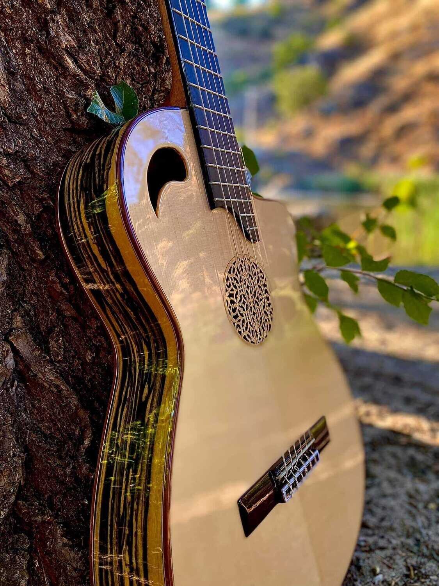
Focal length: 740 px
How long is the ornate rosette at (248,299) in reality?
1. 0.22 metres
2. 0.10 metres
3. 0.33 metres
4. 0.14 metres
2.
What's the distance between the fret wire at (210,110) and the guitar bridge at (283,477)?
1. 2.25 metres
2. 0.39 metres
3. 1.25 metres
4. 0.70 metres
2.
